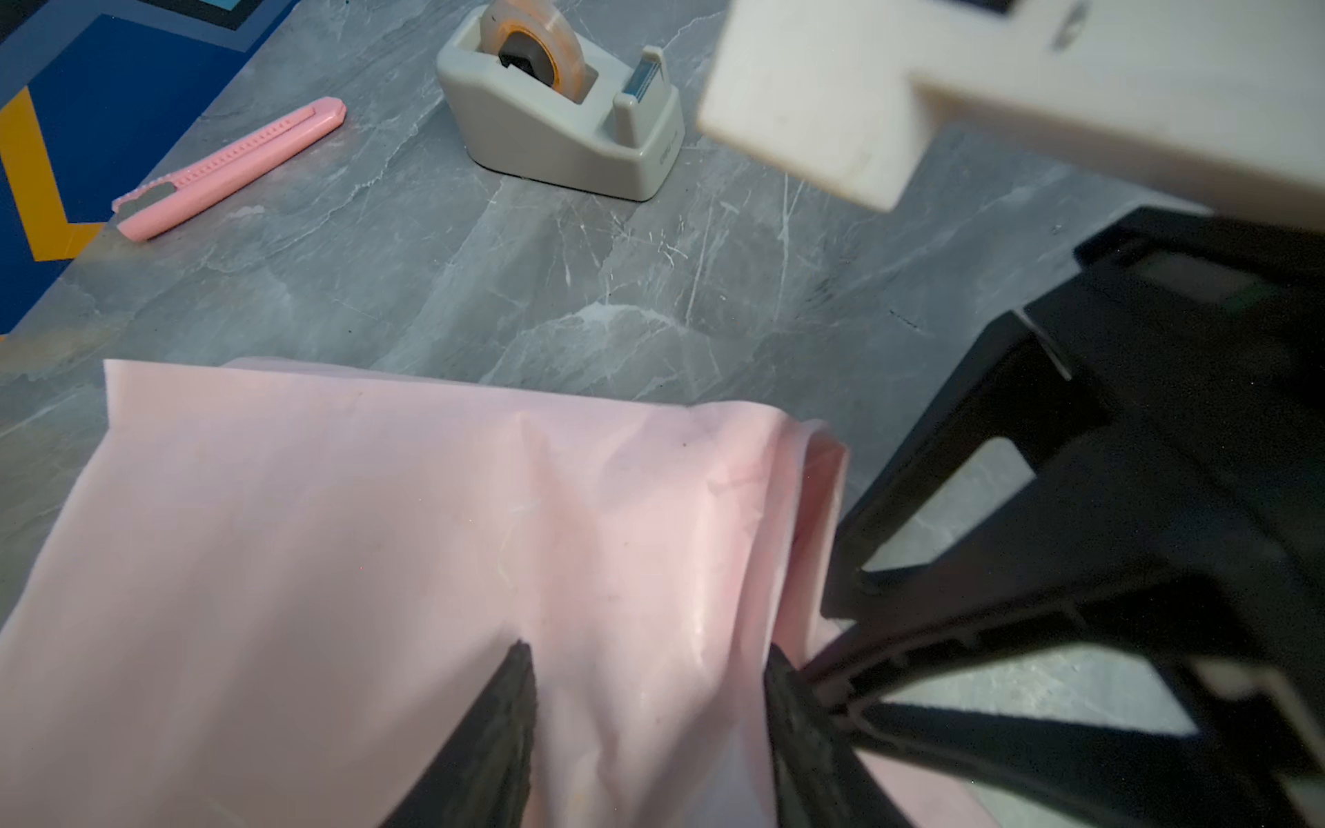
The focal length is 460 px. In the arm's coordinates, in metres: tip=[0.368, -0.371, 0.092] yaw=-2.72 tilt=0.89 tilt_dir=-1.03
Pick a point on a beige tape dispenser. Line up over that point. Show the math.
Beige tape dispenser: at (568, 119)
Spot straight below the gripper: (641, 674)
Offset right in the image: about -0.039 m
Offset up in the image: about 0.214 m
Image right, in the arm's axes = (cos(yaw), sin(yaw)) = (cos(-2.72), sin(-2.72)) = (-0.912, -0.409)
Image up, in the arm's axes = (-sin(yaw), cos(yaw)) = (0.409, -0.912)
Move = offset right * image right + offset up * image up = -0.039 * (-0.912, -0.409) + 0.214 * (0.409, -0.912) = (0.123, -0.179) m
Goal = tip + move = (0.368, -0.371) + (0.123, -0.179) = (0.491, -0.550) m
Length of the move = sqrt(0.123^2 + (-0.179)^2) = 0.217 m
Lined up already (within 0.02 m)? 0.217 >= 0.02, so no
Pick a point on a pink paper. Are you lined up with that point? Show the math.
Pink paper: at (319, 533)
Spot straight below the gripper: (641, 674)
Offset right in the image: about -0.080 m
Offset up in the image: about 0.029 m
Image right, in the arm's axes = (cos(yaw), sin(yaw)) = (cos(-2.72), sin(-2.72)) = (-0.912, -0.409)
Image up, in the arm's axes = (-sin(yaw), cos(yaw)) = (0.409, -0.912)
Move = offset right * image right + offset up * image up = -0.080 * (-0.912, -0.409) + 0.029 * (0.409, -0.912) = (0.085, 0.006) m
Goal = tip + move = (0.368, -0.371) + (0.085, 0.006) = (0.453, -0.365) m
Length of the move = sqrt(0.085^2 + 0.006^2) = 0.085 m
Lined up (within 0.02 m)? 0.085 >= 0.02, so no
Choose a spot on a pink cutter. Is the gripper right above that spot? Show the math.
Pink cutter: at (181, 194)
Spot straight below the gripper: (641, 674)
Offset right in the image: about -0.281 m
Offset up in the image: about 0.229 m
Image right, in the arm's axes = (cos(yaw), sin(yaw)) = (cos(-2.72), sin(-2.72)) = (-0.912, -0.409)
Image up, in the arm's axes = (-sin(yaw), cos(yaw)) = (0.409, -0.912)
Move = offset right * image right + offset up * image up = -0.281 * (-0.912, -0.409) + 0.229 * (0.409, -0.912) = (0.350, -0.094) m
Goal = tip + move = (0.368, -0.371) + (0.350, -0.094) = (0.718, -0.465) m
Length of the move = sqrt(0.350^2 + (-0.094)^2) = 0.362 m
Lined up (within 0.02 m)? 0.362 >= 0.02, so no
